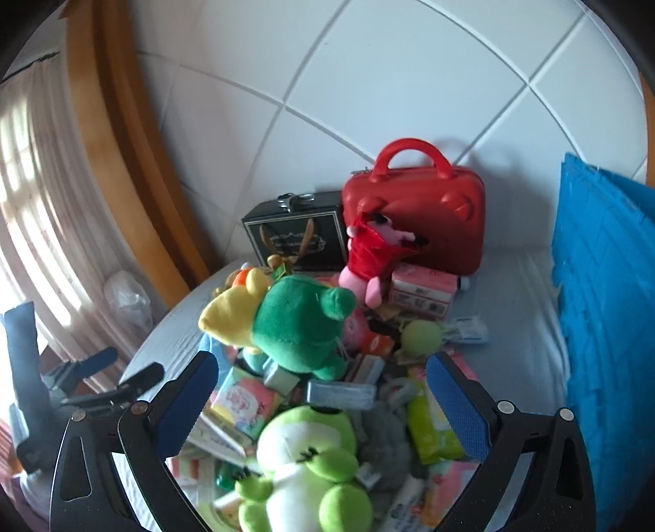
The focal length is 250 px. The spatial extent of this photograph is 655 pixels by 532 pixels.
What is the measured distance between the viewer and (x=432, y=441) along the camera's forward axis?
24.2cm

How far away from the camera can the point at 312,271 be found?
0.658 metres

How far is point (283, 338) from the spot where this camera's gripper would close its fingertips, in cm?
15.3

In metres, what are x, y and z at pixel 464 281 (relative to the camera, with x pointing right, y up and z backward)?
(0.287, -0.006, -0.457)

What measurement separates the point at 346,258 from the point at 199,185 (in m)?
0.559

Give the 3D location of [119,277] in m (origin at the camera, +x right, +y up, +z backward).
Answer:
(-1.177, 0.007, -1.108)

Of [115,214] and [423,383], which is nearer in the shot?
[423,383]

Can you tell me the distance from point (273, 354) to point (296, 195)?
0.412 meters

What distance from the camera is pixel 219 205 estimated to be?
0.773 metres

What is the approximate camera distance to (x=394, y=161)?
0.489 m

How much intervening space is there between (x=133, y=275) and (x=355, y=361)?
1.439 m

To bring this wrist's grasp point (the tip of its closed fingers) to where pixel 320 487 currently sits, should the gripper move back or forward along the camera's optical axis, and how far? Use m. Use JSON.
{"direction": "forward", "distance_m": 0.053}

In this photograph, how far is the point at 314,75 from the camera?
0.440 meters

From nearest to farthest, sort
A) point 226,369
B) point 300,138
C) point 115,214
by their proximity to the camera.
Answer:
1. point 226,369
2. point 300,138
3. point 115,214

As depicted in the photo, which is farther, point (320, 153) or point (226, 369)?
point (320, 153)

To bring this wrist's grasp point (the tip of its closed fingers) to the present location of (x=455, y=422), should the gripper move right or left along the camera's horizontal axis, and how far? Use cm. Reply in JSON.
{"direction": "right", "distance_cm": 5.0}

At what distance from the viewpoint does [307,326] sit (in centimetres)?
27.0

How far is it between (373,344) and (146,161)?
835 millimetres

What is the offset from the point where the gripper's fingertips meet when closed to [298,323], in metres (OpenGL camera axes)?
(-0.029, -0.012, -0.139)

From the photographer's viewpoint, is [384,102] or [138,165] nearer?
[384,102]

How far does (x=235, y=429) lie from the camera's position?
0.901 feet

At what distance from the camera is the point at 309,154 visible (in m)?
0.579

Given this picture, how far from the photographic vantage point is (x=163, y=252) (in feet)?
2.590

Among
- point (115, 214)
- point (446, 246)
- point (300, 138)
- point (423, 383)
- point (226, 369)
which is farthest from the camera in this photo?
point (115, 214)

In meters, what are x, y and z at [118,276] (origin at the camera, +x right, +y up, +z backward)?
(-1.192, 0.017, -1.114)

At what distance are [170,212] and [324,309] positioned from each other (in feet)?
2.370

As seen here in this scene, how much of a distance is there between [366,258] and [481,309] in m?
0.256
